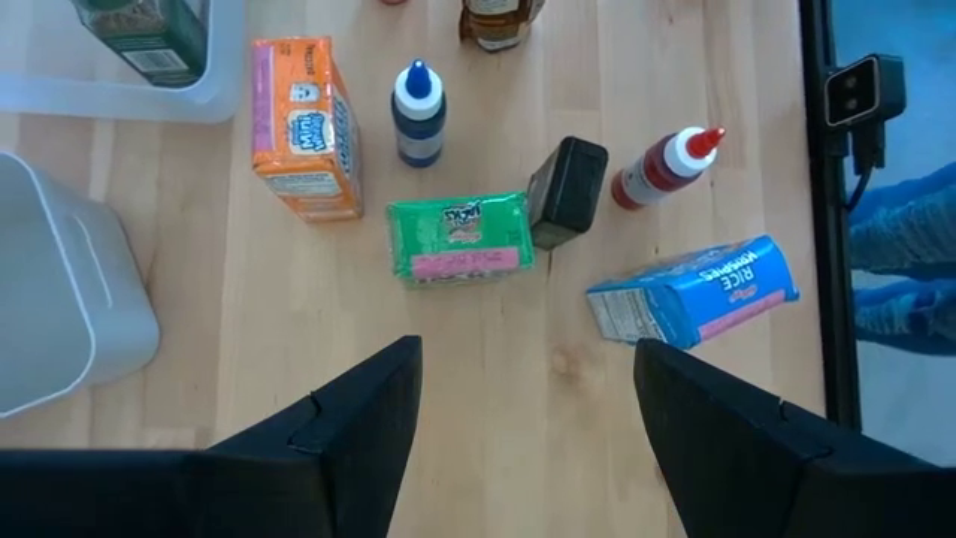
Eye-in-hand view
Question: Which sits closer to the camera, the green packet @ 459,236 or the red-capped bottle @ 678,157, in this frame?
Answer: The green packet sits closer.

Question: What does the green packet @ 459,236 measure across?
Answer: I'd say 4.2 cm.

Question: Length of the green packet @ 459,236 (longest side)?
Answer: I'd guess 7.0 cm.

